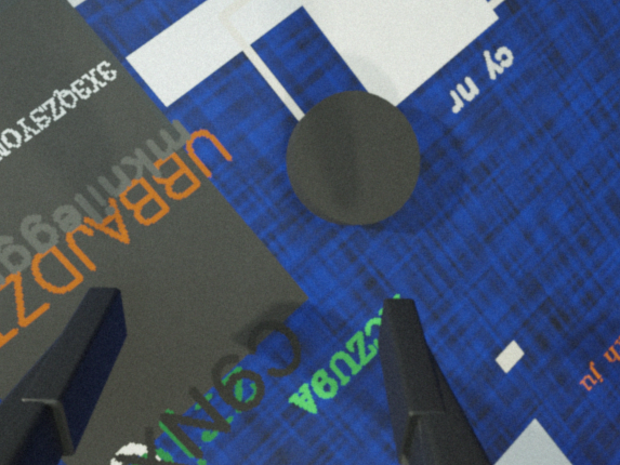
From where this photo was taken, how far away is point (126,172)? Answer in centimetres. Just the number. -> 16.3
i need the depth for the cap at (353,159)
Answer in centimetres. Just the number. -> 17.2
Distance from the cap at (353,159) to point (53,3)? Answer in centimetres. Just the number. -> 10.5
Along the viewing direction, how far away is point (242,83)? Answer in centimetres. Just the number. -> 17.4
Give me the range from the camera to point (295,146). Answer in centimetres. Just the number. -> 16.7
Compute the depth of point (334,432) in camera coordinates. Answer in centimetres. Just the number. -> 18.1
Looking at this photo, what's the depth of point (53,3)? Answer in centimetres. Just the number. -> 15.8
